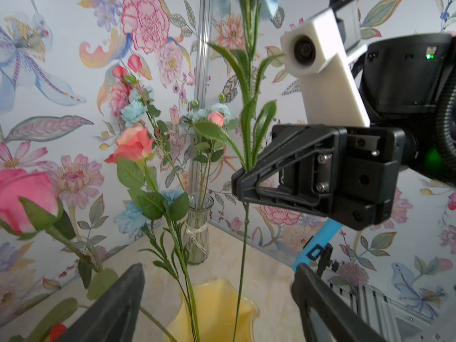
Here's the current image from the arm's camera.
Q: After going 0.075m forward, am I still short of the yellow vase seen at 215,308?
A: yes
